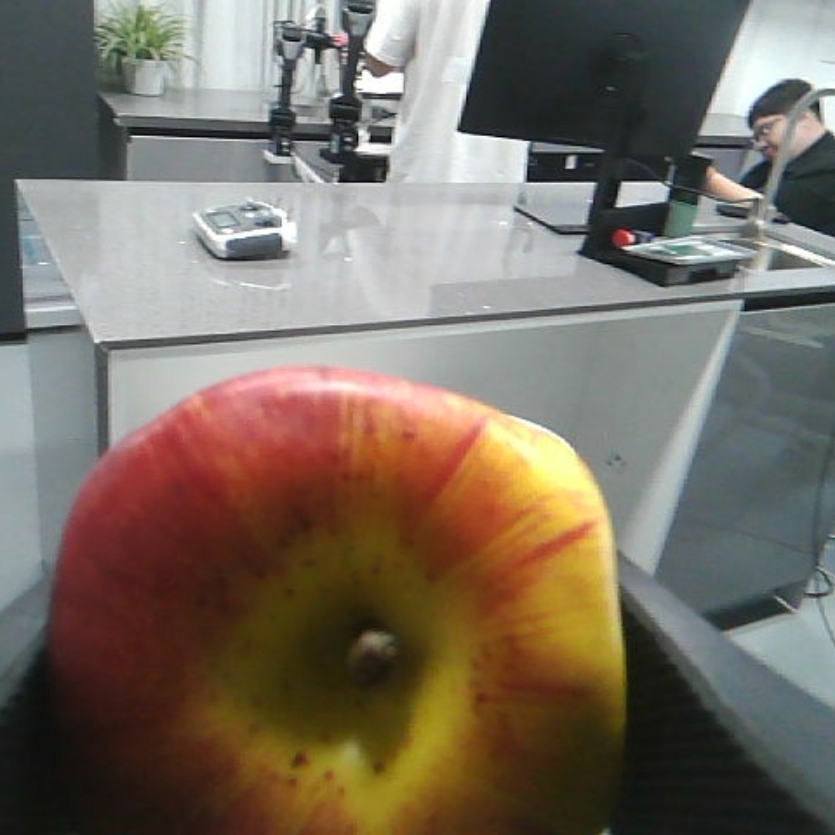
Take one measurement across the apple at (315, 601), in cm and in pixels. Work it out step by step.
True span ≈ 6.0 cm
Edges: (53, 601), (616, 601)
Span in the image = 616 - 53 = 563 px
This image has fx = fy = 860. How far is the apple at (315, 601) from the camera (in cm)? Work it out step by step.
Distance from the camera = focal length * true span / span in the image = 860 * 6.0 / 563 = 9.2 cm
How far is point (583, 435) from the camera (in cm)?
192.3
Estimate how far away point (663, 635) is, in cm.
8.9
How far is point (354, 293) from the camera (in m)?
1.356
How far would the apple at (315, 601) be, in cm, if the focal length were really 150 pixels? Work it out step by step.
Distance from the camera = focal length * true span / span in the image = 150 * 6.0 / 563 = 1.6 cm
